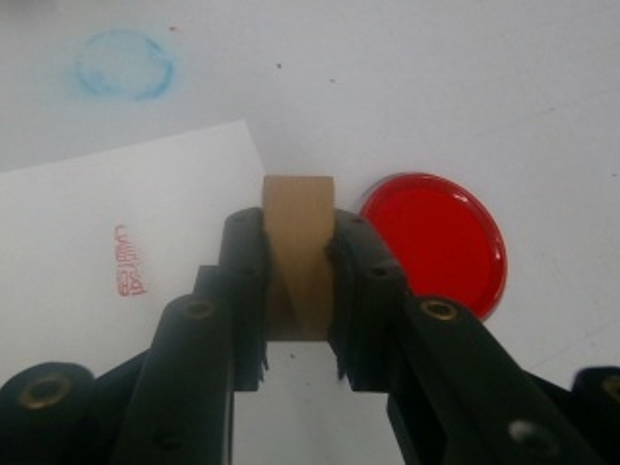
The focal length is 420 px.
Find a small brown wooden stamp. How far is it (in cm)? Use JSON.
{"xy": [297, 254], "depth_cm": 9.9}
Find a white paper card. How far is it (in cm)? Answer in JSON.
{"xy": [41, 223], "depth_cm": 18.3}
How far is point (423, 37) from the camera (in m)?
0.259
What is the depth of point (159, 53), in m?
0.223
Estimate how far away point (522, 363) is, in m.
0.199
